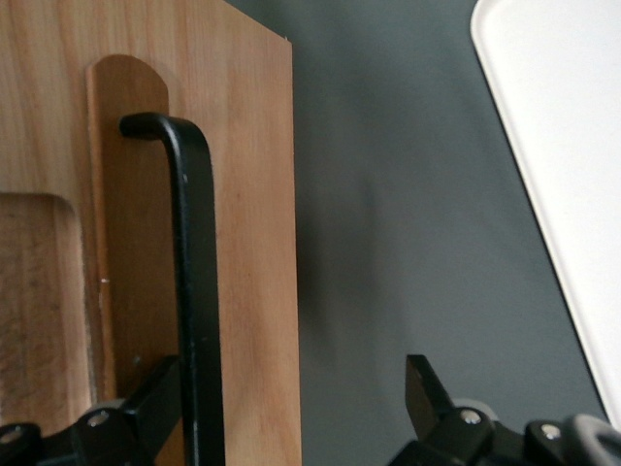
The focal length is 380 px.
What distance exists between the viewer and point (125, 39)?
0.140 m

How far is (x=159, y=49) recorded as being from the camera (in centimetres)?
15.2

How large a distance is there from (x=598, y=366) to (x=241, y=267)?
0.925ft

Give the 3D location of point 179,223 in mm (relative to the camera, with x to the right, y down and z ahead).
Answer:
(-43, -3, 119)

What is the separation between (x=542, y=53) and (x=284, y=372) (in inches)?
11.77

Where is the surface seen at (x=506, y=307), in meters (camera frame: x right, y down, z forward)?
(0.161, 0.062, 0.311)

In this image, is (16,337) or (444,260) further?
(444,260)

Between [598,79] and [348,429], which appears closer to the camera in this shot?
[598,79]

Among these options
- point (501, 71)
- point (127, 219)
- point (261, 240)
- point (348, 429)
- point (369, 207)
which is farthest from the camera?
point (348, 429)

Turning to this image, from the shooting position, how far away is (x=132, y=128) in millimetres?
128

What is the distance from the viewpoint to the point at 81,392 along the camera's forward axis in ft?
0.426

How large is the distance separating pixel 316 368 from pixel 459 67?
0.331 m

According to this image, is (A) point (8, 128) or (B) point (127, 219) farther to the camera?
(B) point (127, 219)

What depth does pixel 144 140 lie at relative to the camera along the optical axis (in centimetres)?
14.0

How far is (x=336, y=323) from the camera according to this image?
39.9cm

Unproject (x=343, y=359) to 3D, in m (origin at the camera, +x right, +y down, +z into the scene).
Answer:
(0.030, 0.135, 0.398)

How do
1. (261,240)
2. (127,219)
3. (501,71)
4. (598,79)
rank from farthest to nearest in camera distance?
1. (501,71)
2. (598,79)
3. (261,240)
4. (127,219)

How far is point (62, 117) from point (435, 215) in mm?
287

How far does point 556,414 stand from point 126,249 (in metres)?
0.340

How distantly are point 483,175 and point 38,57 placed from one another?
301 millimetres

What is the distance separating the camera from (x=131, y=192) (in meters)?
0.136

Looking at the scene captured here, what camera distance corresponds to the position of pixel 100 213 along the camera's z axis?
0.128m

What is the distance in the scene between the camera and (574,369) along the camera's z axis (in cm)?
29.0
